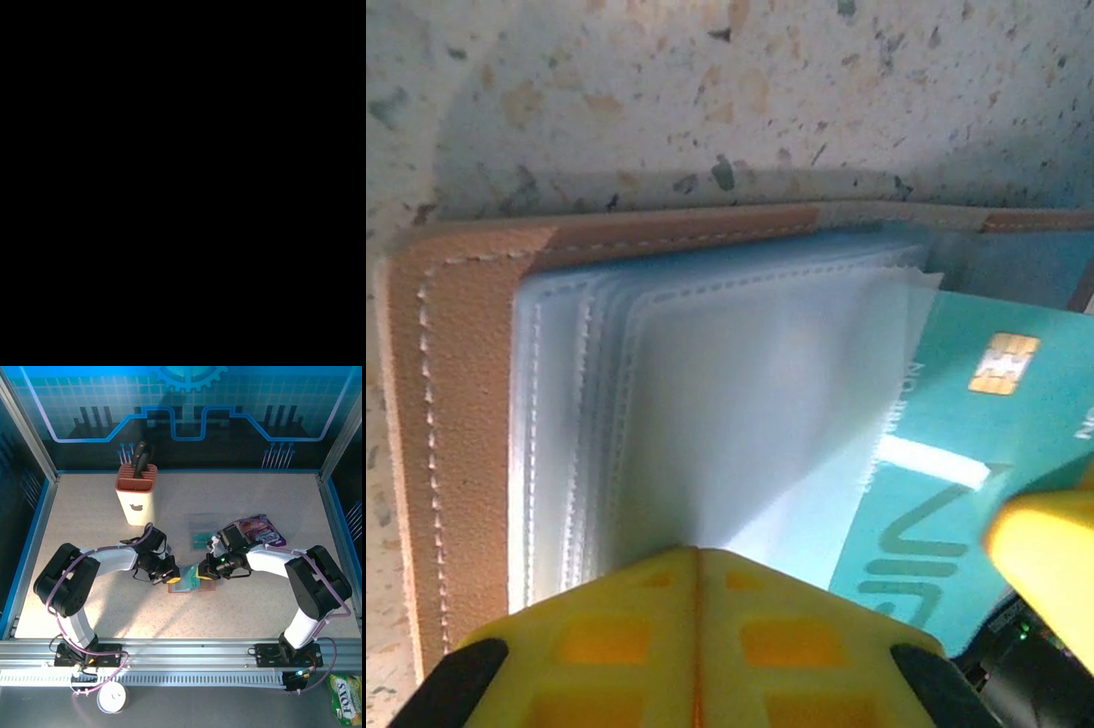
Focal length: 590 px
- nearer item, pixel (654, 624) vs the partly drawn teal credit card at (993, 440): pixel (654, 624)
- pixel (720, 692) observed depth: 55 mm
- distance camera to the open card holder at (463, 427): 64 mm
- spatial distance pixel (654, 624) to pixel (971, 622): 100 mm
